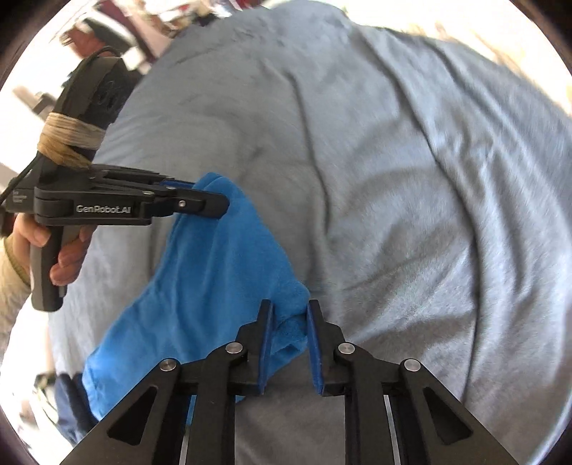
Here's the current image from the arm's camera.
### Can you tell me which is farther away, the surface at (219, 242) or the grey blanket seen at (393, 179)?
The grey blanket seen at (393, 179).

### From where this photo was taken, how far away is the surface at (142, 337)?
8 inches.

